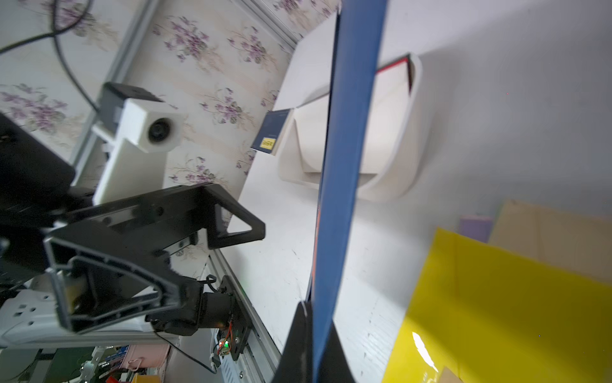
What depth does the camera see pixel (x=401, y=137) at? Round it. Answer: 20 centimeters.
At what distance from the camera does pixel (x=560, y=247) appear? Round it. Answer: 15 centimeters.
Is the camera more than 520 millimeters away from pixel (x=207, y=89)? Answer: Yes.
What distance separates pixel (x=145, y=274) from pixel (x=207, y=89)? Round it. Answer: 68 centimeters.
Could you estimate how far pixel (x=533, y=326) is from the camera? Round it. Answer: 15 centimeters.
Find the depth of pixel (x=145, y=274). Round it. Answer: 13 centimeters.
